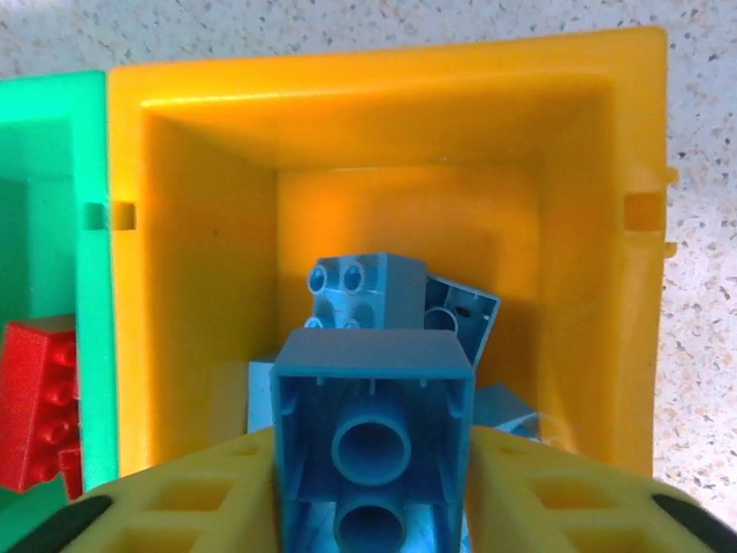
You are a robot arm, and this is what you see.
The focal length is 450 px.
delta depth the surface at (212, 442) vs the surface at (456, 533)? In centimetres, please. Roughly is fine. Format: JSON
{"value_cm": 6}
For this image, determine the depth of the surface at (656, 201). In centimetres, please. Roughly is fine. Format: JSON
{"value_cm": 8}
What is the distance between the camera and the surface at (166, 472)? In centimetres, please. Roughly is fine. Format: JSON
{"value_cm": 7}
